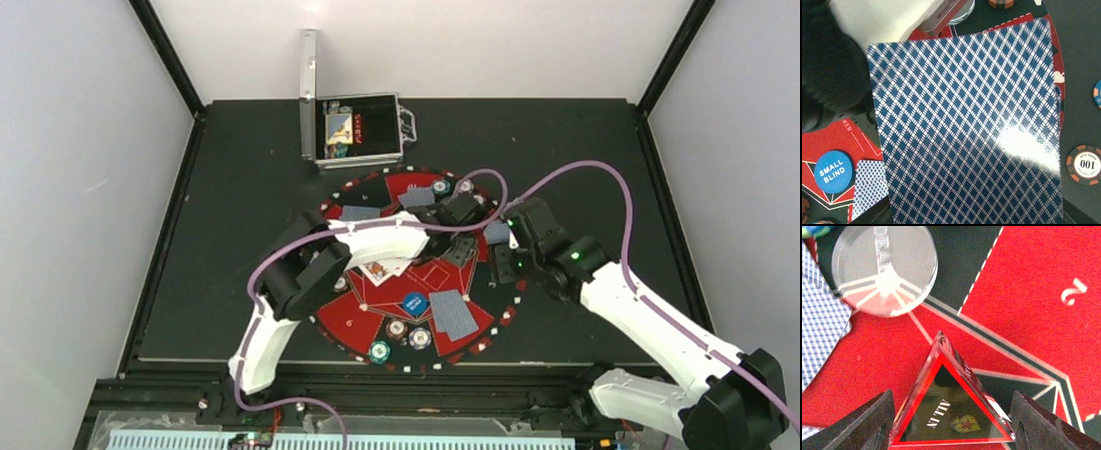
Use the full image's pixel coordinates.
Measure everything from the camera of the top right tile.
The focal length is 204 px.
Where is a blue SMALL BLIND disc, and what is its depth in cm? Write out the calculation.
Pixel: (833, 171)
Edges: (828, 152), (839, 192)
Size in pixels = √((839 - 828)² + (192 - 152)²) = 41 px
True size ≈ 4.9 cm
Distance from the camera = focal length × true size / size in pixels = 204 × 4.9 / 41 = 24.4 cm
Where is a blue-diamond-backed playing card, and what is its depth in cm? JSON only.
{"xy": [968, 140], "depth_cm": 6.8}
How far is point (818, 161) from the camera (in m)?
0.23
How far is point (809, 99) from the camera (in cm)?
9.6
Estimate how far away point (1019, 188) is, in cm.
6.7
